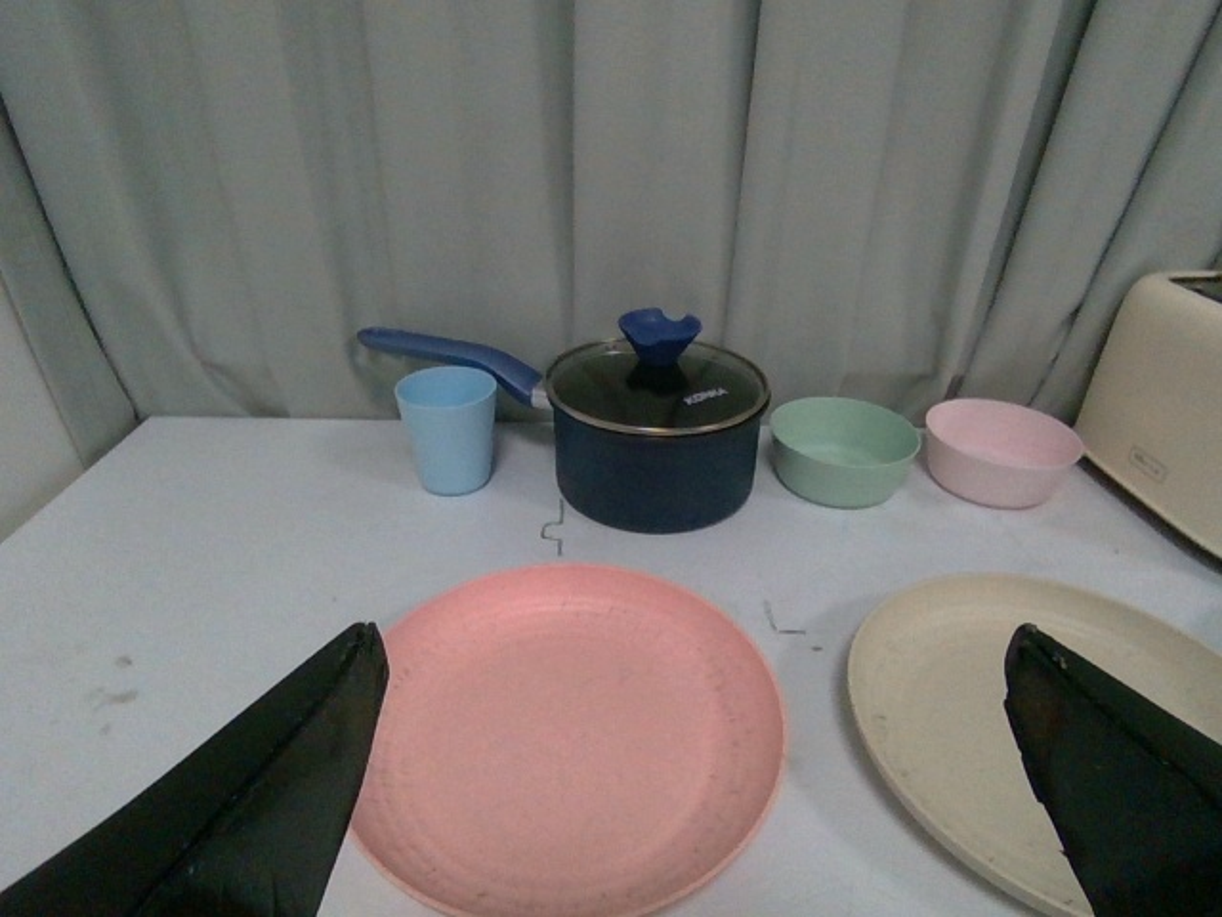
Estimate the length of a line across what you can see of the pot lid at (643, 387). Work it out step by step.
True span ≈ 16.4 cm
Opposite edges: (546, 385), (768, 391)
Span in pixels = √((768 - 546)² + (391 - 385)²) = 222 px
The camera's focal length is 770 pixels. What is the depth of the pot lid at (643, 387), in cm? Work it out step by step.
Depth = focal length · true span / span in pixels = 770 · 16.4 / 222 = 56.9 cm
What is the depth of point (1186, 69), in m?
0.529
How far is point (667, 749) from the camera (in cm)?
39.9
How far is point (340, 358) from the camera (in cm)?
65.6
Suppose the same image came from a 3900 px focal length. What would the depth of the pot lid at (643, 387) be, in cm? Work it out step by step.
Depth = focal length · true span / span in pixels = 3900 · 16.4 / 222 = 288.1 cm
